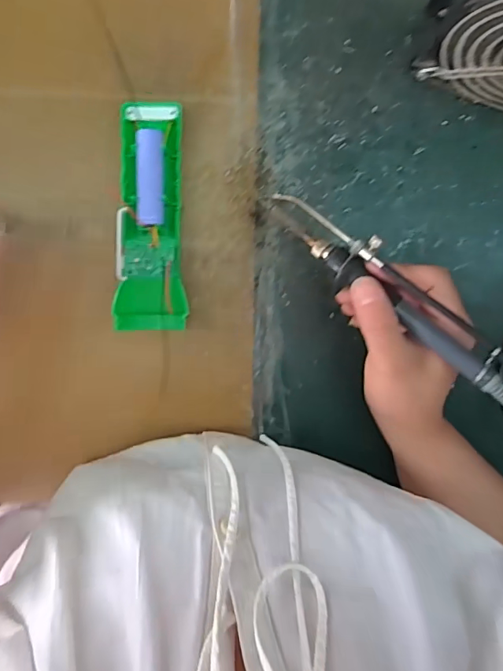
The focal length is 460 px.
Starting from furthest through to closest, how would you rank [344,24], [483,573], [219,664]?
[344,24], [483,573], [219,664]

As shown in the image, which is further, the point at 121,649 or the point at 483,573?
the point at 483,573

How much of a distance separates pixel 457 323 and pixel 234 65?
234 millimetres

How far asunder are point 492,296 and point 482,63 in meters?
0.16

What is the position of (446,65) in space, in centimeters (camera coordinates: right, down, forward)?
(13.1, -18.4, 29.3)

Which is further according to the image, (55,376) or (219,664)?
(55,376)

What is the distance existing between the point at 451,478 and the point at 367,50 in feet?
1.00

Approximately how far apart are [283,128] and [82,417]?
25.9 cm

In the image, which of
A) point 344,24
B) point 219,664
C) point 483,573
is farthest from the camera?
point 344,24

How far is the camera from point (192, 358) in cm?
34.6

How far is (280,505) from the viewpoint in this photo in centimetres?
27.4

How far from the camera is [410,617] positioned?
0.23m

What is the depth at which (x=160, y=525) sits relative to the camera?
25.9cm

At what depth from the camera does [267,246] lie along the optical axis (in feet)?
1.13

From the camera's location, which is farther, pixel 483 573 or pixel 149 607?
pixel 483 573

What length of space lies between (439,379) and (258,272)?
0.14m

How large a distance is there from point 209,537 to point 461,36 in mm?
319

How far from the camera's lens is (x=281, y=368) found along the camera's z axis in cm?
35.8

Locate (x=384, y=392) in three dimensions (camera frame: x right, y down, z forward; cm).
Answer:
(8.1, 3.2, 29.6)

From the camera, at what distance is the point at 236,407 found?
0.35m

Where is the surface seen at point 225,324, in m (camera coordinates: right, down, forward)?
(-0.020, -0.011, 0.345)

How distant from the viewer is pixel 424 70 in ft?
1.02

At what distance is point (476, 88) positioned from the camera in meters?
0.31
